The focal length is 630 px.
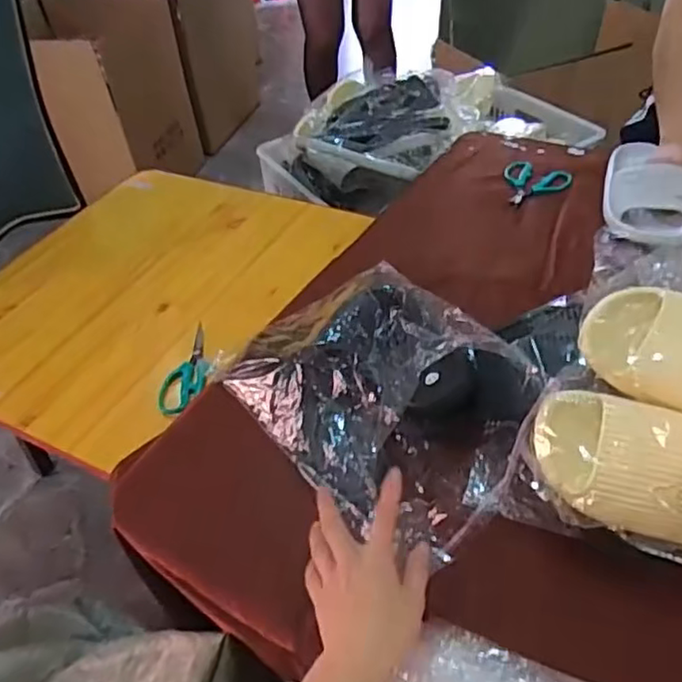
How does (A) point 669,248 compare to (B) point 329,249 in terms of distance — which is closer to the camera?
(A) point 669,248

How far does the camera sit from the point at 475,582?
0.584 metres

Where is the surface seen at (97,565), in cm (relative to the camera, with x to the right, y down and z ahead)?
(-47.2, 43.5, 124.5)

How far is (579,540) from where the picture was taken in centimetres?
57.8

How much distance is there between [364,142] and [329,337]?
2.130ft

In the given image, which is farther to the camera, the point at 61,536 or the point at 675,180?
the point at 61,536

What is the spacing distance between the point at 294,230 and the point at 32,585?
832 mm

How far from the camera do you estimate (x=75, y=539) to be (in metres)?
1.275

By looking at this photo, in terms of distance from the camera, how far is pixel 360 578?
1.536 ft

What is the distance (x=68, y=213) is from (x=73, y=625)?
2.459 feet

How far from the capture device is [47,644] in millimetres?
825

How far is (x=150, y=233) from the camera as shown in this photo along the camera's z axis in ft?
3.809

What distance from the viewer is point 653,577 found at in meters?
0.546

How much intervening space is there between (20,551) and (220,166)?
1.545 m

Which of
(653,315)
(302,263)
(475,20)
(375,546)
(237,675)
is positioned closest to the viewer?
(375,546)

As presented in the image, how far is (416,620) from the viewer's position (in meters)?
0.465

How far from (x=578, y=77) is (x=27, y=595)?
5.845ft

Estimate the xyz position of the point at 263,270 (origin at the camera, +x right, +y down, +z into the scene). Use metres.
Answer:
(-0.127, -0.115, 1.024)

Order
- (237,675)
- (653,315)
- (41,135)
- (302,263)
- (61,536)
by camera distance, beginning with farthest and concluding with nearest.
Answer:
(61,536) → (41,135) → (302,263) → (237,675) → (653,315)

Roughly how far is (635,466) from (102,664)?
65.3cm

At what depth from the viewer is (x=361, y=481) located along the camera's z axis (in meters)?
0.619

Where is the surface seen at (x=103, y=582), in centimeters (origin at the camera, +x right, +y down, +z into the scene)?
(-45.4, 46.0, 122.6)

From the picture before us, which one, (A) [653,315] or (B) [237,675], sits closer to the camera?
(A) [653,315]
